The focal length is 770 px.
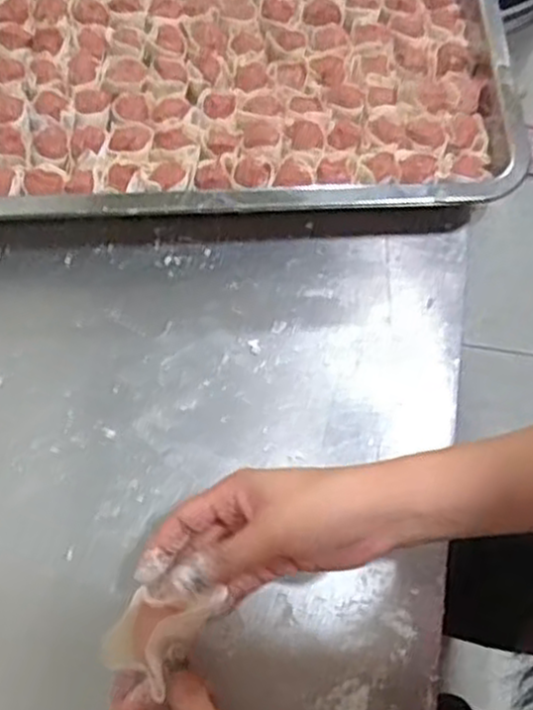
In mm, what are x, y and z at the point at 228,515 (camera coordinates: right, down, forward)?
(-22, 90, 418)

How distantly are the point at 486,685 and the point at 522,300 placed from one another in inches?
27.98

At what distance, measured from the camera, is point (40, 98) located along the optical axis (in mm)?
567

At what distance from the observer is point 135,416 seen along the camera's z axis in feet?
1.653

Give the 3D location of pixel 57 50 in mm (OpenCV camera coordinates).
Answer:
(-152, -214, 584)

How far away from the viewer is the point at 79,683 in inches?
16.96

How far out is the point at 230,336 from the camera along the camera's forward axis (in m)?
0.528

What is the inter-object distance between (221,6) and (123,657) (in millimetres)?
473

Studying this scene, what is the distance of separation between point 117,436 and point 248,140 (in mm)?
225

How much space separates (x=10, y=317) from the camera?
1.735ft

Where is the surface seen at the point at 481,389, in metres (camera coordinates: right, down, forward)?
(0.379, 0.069, 1.404)

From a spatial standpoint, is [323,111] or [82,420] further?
[323,111]

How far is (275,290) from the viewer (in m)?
0.552

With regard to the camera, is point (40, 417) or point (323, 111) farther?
point (323, 111)

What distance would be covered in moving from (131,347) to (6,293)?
96 millimetres

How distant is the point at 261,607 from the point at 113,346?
20.1 cm

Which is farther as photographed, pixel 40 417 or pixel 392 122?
pixel 392 122

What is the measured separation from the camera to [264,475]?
40.8 centimetres

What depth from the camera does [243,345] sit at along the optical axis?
1.731 feet

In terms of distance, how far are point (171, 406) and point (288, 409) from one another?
0.254 feet

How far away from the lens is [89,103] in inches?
22.28
